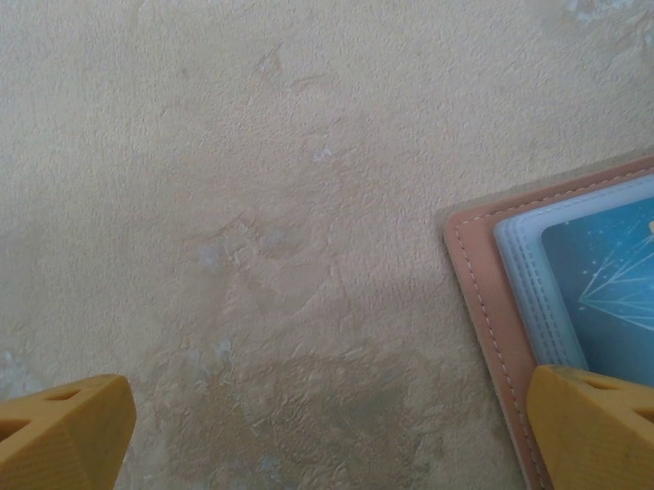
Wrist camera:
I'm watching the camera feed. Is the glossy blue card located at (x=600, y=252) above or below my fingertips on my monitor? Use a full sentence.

In the 2D image, the glossy blue card located at (x=600, y=252) is above the fingertips.

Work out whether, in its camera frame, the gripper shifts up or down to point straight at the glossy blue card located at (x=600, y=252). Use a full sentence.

In image space, the end effector points at the glossy blue card located at (x=600, y=252) after moving up.

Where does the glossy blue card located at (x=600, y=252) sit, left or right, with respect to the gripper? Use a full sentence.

From the hand's current position, the glossy blue card located at (x=600, y=252) is to the right.

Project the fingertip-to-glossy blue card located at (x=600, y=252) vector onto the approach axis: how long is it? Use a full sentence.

Along the gripper's pointing direction, the glossy blue card located at (x=600, y=252) lies ahead of the fingertips by 1.2 centimetres.

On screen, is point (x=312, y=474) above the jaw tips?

No.

